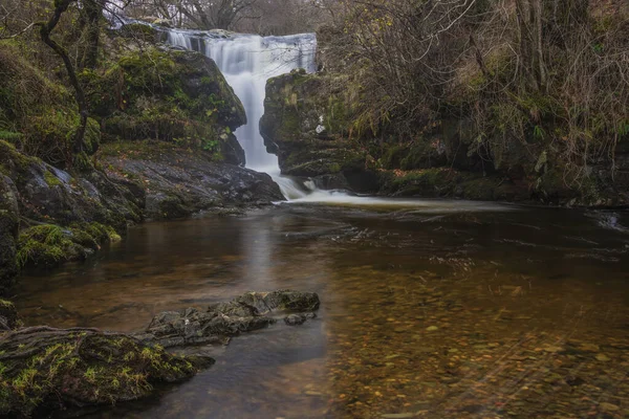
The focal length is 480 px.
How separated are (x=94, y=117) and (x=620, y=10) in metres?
13.7

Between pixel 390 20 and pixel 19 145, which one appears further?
pixel 390 20

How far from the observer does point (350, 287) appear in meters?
5.01

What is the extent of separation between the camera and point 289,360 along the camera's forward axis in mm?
3246

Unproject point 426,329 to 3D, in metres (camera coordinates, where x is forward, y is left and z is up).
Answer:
(3.70, -0.86, -0.93)

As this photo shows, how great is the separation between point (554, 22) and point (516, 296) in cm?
763

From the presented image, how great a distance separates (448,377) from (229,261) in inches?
166

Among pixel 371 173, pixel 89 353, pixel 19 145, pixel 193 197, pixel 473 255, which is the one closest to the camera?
pixel 89 353

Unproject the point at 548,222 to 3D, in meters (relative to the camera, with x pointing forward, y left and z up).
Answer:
(9.10, -4.46, -0.25)

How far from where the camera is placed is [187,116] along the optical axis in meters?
16.2

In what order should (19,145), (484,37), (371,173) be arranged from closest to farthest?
1. (19,145)
2. (484,37)
3. (371,173)

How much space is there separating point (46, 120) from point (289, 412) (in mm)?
8908

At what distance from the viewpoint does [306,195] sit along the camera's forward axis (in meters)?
15.9

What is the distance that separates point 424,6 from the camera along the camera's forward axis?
34.2 feet

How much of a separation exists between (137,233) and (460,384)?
24.9ft

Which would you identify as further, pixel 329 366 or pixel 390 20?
pixel 390 20

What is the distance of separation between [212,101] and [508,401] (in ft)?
52.4

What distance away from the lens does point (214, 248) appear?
24.5ft

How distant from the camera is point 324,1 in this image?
13.4 m

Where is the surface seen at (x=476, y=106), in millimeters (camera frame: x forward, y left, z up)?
(11047, -3739, 2384)

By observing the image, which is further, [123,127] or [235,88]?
[235,88]

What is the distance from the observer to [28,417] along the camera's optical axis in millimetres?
2486

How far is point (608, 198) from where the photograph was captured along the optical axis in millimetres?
10398
